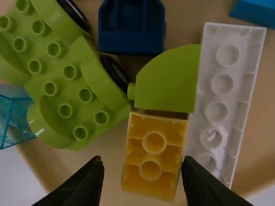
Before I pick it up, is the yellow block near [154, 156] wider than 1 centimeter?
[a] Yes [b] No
[a] Yes
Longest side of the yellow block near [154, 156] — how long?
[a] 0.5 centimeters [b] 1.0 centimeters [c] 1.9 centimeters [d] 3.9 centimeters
[d] 3.9 centimeters
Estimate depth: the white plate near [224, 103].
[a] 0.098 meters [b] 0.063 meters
[a] 0.098 meters
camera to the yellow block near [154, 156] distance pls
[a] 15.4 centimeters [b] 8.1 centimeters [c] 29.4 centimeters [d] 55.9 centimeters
[b] 8.1 centimeters
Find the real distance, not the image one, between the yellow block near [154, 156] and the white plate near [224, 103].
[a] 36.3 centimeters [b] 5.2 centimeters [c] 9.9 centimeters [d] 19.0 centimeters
[b] 5.2 centimeters
